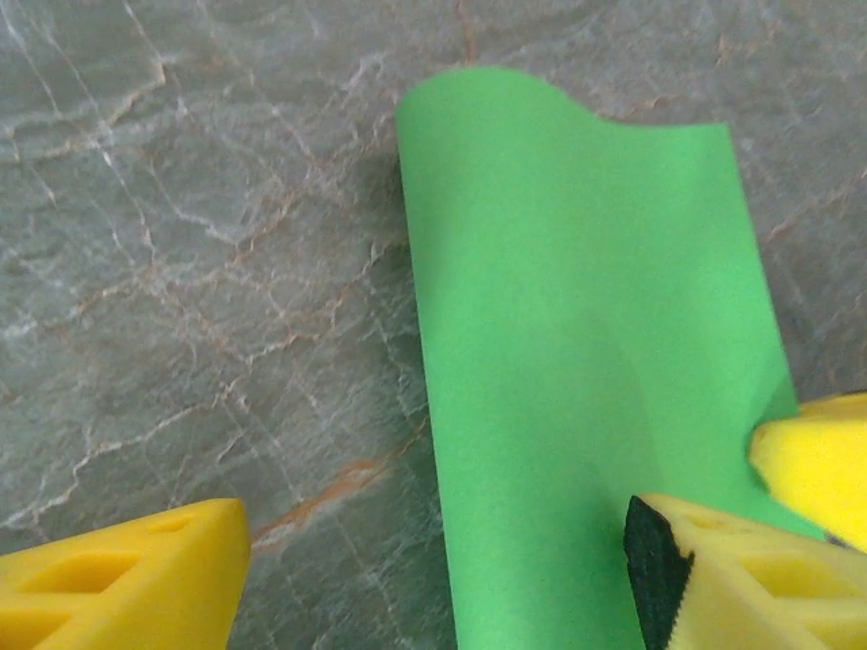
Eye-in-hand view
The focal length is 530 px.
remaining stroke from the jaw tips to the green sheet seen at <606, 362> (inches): 1
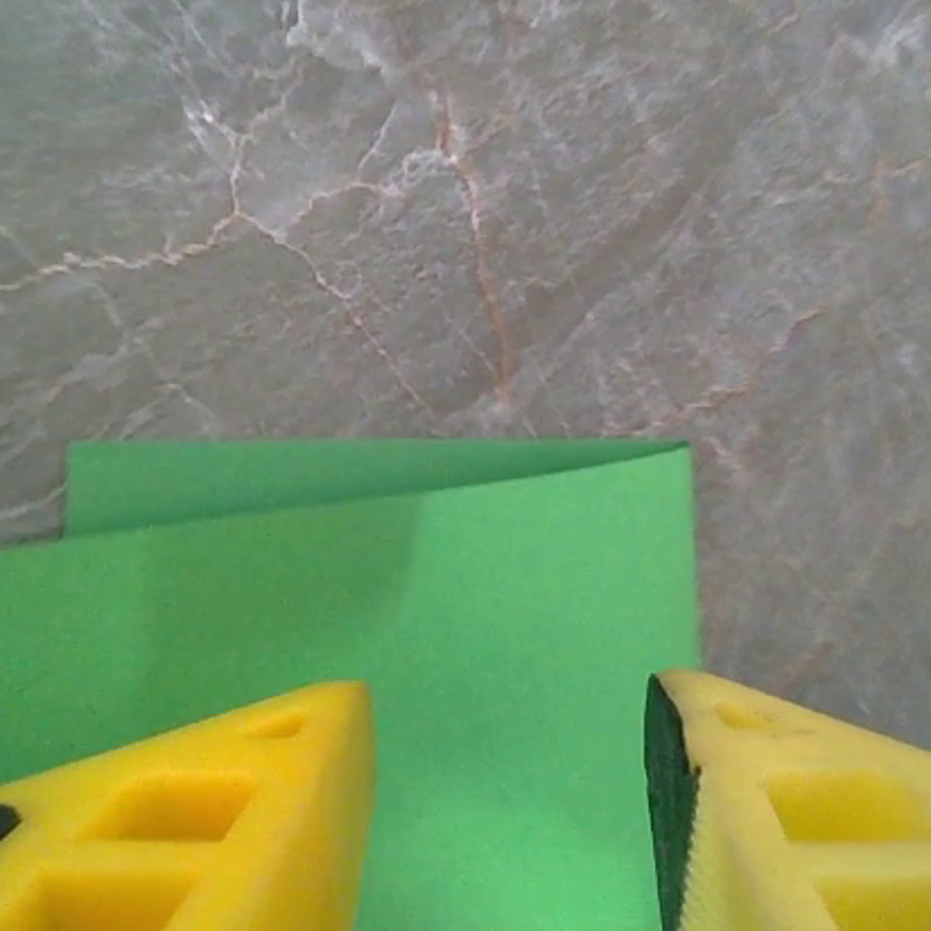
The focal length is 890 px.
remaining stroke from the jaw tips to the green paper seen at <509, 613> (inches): 1
